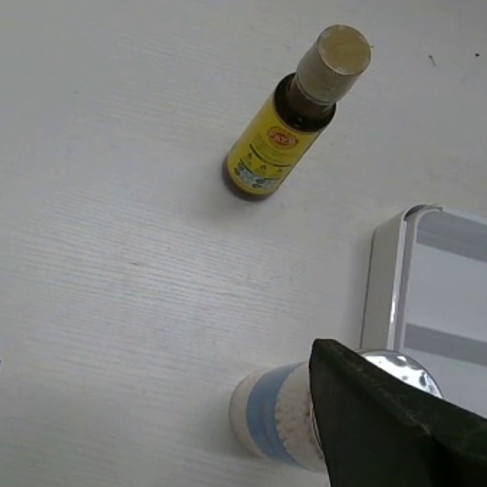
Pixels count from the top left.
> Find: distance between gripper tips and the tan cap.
18.8 centimeters
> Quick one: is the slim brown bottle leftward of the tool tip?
nope
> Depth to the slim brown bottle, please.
30.2 centimeters
